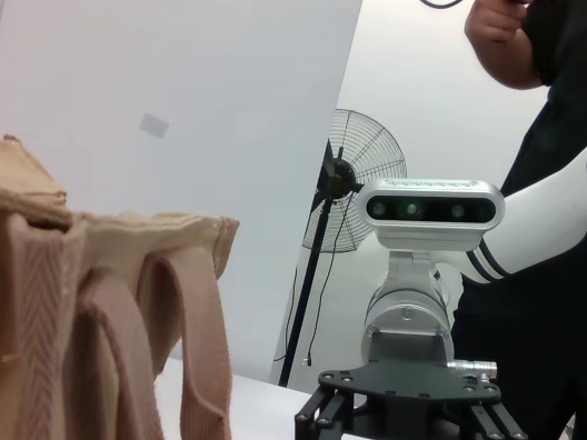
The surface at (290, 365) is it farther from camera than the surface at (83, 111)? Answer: Yes
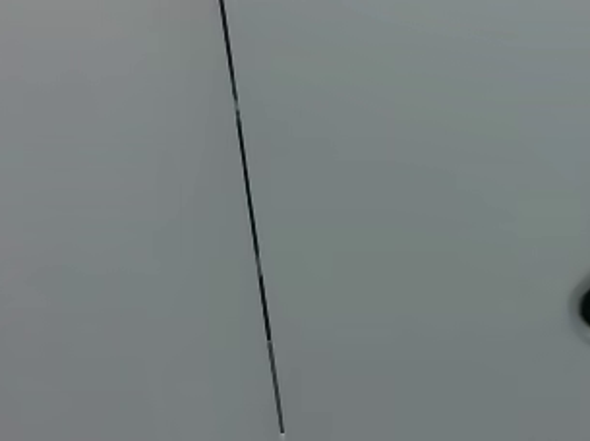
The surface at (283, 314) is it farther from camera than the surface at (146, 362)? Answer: Yes
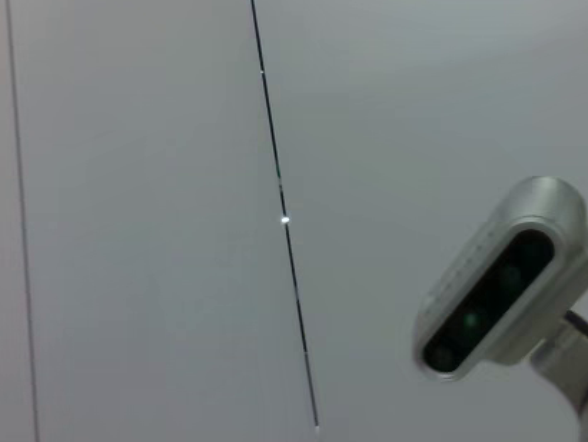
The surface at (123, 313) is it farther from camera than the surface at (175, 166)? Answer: No
